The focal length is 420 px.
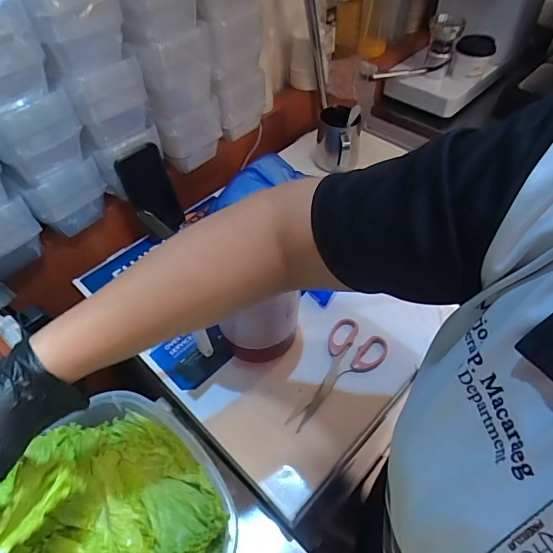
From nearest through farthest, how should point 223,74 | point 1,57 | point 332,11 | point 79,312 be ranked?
point 79,312, point 1,57, point 223,74, point 332,11

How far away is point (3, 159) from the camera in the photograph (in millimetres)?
575

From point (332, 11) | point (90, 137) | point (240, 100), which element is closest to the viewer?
point (90, 137)

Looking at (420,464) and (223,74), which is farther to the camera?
(223,74)

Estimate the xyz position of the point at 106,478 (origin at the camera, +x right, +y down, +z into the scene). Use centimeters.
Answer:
(-16.7, 19.9, 41.6)

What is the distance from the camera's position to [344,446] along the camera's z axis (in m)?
0.555

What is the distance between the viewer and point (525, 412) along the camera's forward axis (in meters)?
0.209

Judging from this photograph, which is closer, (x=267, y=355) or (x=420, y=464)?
(x=420, y=464)

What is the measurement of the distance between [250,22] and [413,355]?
65.7 centimetres

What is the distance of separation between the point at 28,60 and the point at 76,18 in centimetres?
8.0

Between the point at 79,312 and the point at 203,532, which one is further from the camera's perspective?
the point at 203,532

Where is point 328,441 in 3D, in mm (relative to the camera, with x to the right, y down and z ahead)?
(68, 217, 558)

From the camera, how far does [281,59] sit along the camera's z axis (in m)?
0.992

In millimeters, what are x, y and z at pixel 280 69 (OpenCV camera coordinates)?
(10, -491, 1004)

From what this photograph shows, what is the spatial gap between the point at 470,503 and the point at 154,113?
0.686 meters

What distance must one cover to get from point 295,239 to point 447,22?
0.998 meters

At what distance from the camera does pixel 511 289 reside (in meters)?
0.235

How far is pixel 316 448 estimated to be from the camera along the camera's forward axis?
0.552m

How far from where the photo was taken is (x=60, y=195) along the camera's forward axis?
65.5 cm

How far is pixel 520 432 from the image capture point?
208mm

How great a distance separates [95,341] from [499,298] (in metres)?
0.262

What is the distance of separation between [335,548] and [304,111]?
1.125 metres

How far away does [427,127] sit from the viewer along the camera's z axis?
1.126 m
